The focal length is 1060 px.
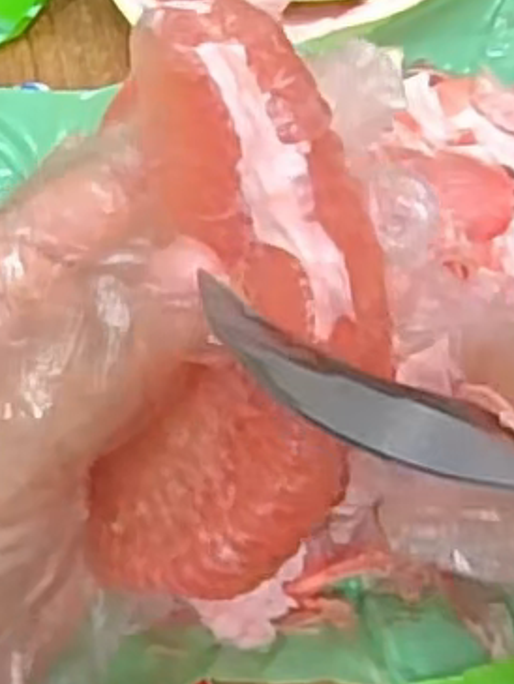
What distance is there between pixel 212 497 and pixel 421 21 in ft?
0.780

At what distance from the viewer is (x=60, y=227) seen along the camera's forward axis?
193 millimetres

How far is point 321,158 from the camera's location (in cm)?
18.2

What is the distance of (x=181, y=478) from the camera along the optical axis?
19.5cm

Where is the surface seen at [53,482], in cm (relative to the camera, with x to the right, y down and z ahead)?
(-3.3, 2.2, 17.6)

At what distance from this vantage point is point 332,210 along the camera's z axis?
0.601ft

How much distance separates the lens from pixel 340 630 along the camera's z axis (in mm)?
284

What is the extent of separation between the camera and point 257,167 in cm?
18.0

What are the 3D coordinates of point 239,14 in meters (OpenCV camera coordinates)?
(-0.003, -0.057, 0.180)

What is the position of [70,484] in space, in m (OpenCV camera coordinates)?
(-0.031, 0.023, 0.179)

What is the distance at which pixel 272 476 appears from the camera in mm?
184

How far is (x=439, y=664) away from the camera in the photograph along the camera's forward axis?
0.917 feet

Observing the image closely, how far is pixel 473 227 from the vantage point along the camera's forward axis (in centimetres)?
31.5

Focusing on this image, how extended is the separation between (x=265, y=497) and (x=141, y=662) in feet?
0.358
